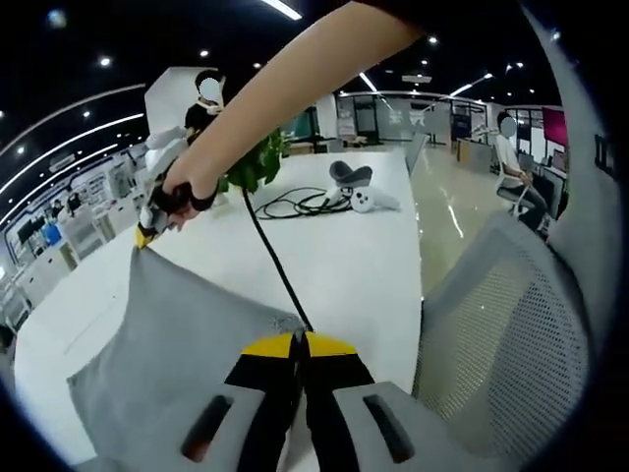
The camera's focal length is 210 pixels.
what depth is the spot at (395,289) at About 30.2cm from the camera.
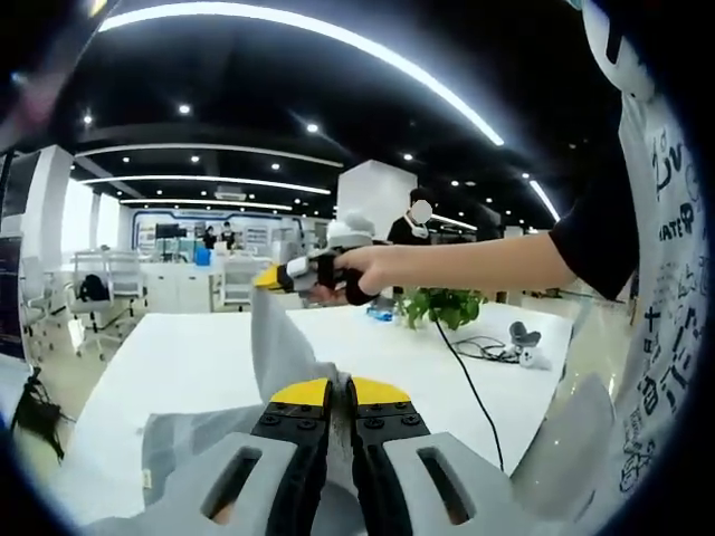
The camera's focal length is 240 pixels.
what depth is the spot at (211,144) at About 319.2cm from the camera.
